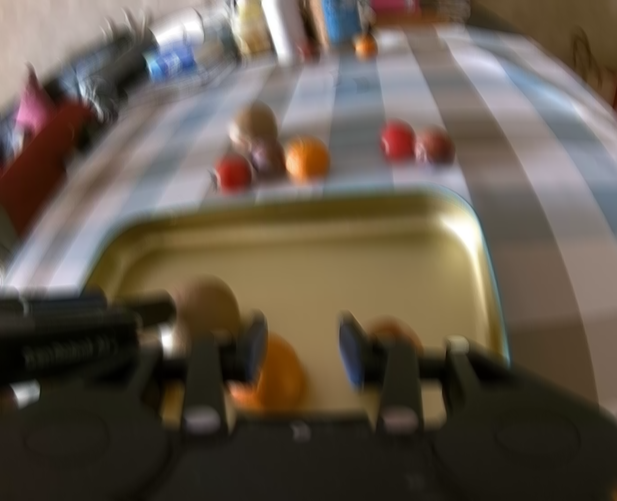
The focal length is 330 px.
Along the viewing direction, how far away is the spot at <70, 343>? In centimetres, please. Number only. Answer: 8.4
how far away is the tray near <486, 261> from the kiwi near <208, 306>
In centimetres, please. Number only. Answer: 16.6
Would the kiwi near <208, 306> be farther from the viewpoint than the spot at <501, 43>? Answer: No
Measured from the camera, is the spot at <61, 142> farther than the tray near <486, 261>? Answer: Yes
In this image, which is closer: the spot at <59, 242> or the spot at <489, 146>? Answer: spot at <489, 146>
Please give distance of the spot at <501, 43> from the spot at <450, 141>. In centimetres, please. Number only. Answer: 42.1
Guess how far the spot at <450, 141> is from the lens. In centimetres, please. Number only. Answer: 26.3
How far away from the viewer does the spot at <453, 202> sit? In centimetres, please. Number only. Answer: 21.3
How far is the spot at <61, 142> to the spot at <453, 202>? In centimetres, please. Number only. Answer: 73.7
